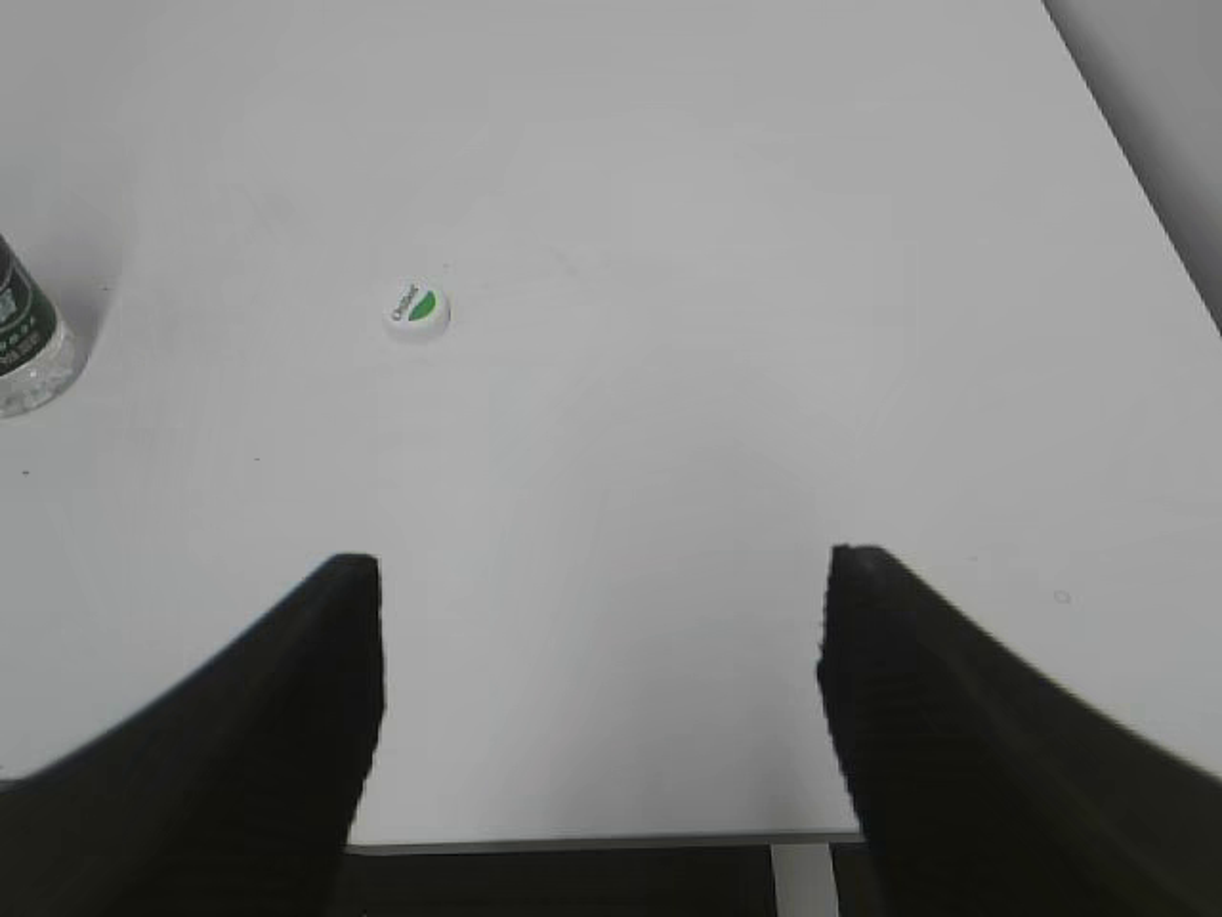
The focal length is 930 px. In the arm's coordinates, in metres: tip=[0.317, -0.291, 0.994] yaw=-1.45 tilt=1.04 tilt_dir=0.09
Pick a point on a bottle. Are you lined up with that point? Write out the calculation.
Bottle: pixel (25, 346)
Going straight down, the gripper lands at: (565, 906)
Offset right in the image ≈ -0.237 m
Offset up in the image ≈ 0.221 m
Image right, in the arm's axes = (cos(yaw), sin(yaw)) = (cos(-1.45), sin(-1.45)) = (0.121, -0.993)
Image up, in the arm's axes = (-sin(yaw), cos(yaw)) = (0.993, 0.121)
Move = offset right · image right + offset up · image up = -0.237 · (0.121, -0.993) + 0.221 · (0.993, 0.121) = (0.191, 0.262) m
Target = tip + move = (0.317, -0.291) + (0.191, 0.262) = (0.508, -0.029) m
Distance to move = √(0.191² + 0.262²) = 0.324 m
Lined up (within 0.02 m)? 0.324 ≥ 0.02, so no
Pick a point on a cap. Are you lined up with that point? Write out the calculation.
Cap: pixel (419, 308)
Going straight down, the gripper lands at: (565, 906)
Offset right in the image ≈ -0.074 m
Offset up in the image ≈ 0.263 m
Image right, in the arm's axes = (cos(yaw), sin(yaw)) = (cos(-1.45), sin(-1.45)) = (0.121, -0.993)
Image up, in the arm's axes = (-sin(yaw), cos(yaw)) = (0.993, 0.121)
Move = offset right · image right + offset up · image up = -0.074 · (0.121, -0.993) + 0.263 · (0.993, 0.121) = (0.252, 0.105) m
Target = tip + move = (0.317, -0.291) + (0.252, 0.105) = (0.569, -0.186) m
Distance to move = √(0.252² + 0.105²) = 0.273 m
Lined up (within 0.02 m)? 0.273 ≥ 0.02, so no
